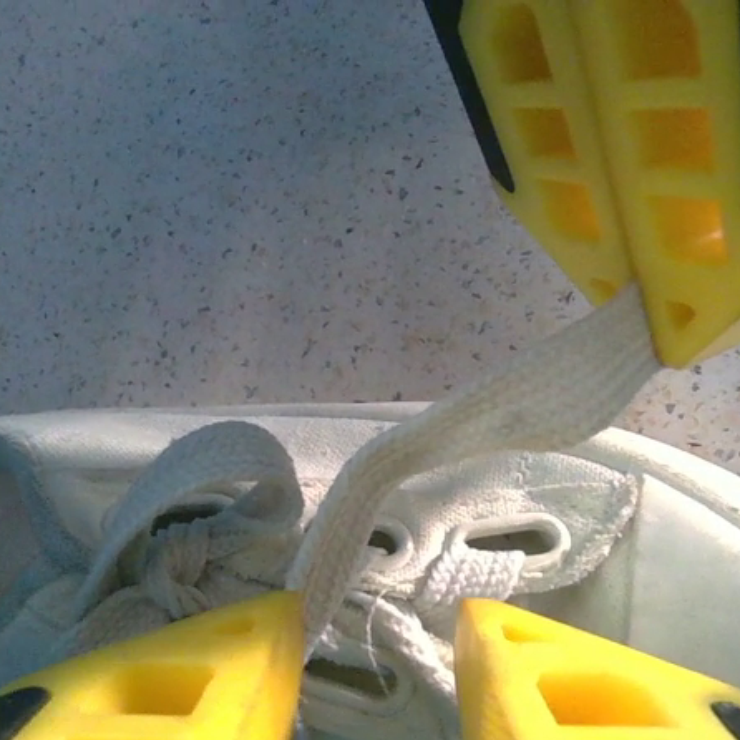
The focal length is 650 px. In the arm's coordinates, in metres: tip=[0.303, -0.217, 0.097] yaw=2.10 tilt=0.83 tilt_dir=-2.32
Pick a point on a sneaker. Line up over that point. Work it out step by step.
Sneaker: pixel (702, 564)
Where the gripper would land: (417, 629)
Error right in the picture ≈ 0.049 m
Error up in the picture ≈ 0.011 m
Picture right, in the arm's axes = (cos(yaw), sin(yaw)) = (cos(2.10), sin(2.10)) = (-0.505, 0.863)
Picture up, in the arm's axes = (-sin(yaw), cos(yaw)) = (-0.863, -0.505)
Move = error right × picture right + error up × picture up = 0.049 × (-0.505, 0.863) + 0.011 × (-0.863, -0.505) = (-0.034, 0.037) m
Target = tip + move = (0.303, -0.217) + (-0.034, 0.037) = (0.269, -0.180) m
Distance to move = √((-0.034)² + 0.037²) = 0.050 m
Lined up already (within 0.02 m)? 0.050 ≥ 0.02, so no
